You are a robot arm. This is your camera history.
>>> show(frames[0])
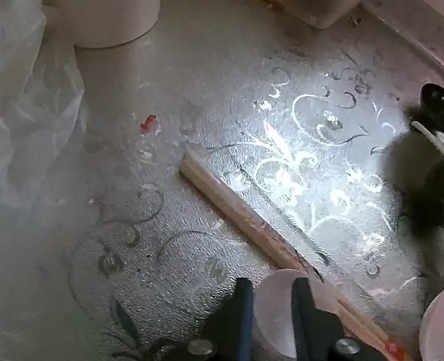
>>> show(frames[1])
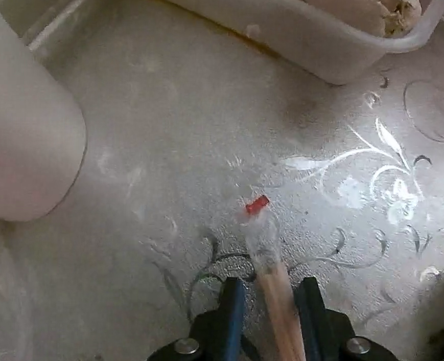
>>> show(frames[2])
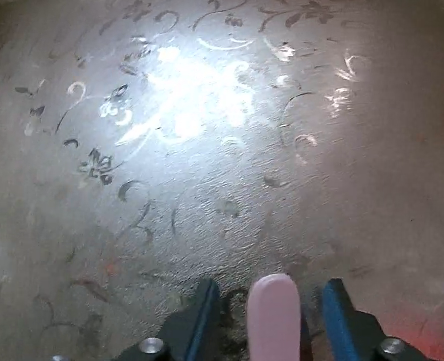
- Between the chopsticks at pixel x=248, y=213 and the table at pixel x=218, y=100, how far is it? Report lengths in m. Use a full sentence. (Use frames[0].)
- The table at pixel x=218, y=100 and the chopsticks at pixel x=248, y=213 sit about 0.069 metres from each other.
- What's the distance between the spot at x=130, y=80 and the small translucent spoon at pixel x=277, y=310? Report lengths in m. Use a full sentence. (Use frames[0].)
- From the spot at x=130, y=80 to the small translucent spoon at pixel x=277, y=310 it is 0.141 metres.
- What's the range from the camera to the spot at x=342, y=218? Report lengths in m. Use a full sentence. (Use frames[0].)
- The camera's distance to the spot at x=342, y=218 comes out to 0.154 metres.
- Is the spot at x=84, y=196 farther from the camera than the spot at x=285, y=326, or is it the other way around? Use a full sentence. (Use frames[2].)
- Looking at the spot at x=84, y=196 and the spot at x=285, y=326, the one further back is the spot at x=84, y=196.
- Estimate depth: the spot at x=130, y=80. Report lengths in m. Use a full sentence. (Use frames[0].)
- The distance between the lens and the spot at x=130, y=80 is 0.168 metres.
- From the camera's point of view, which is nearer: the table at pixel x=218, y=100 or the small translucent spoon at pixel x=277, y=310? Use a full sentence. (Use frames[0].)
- Weighing the table at pixel x=218, y=100 against the small translucent spoon at pixel x=277, y=310 for camera distance, the nearer is the small translucent spoon.
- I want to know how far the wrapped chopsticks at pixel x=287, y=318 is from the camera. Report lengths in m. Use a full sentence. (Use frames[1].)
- The wrapped chopsticks at pixel x=287, y=318 appear at a camera distance of 0.117 metres.
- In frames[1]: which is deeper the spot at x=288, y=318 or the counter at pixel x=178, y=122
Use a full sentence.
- Comparing how far the spot at x=288, y=318 and the counter at pixel x=178, y=122 are from the camera, the farther is the counter at pixel x=178, y=122.
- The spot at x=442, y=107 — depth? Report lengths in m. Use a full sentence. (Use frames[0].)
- Seen from the camera, the spot at x=442, y=107 lies at a depth of 0.197 metres.
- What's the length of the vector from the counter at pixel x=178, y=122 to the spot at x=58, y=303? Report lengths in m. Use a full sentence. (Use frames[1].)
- The Euclidean distance from the counter at pixel x=178, y=122 to the spot at x=58, y=303 measures 0.107 metres.
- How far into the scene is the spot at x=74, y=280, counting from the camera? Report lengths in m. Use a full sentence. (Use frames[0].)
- In camera coordinates, the spot at x=74, y=280 has a depth of 0.114 metres.
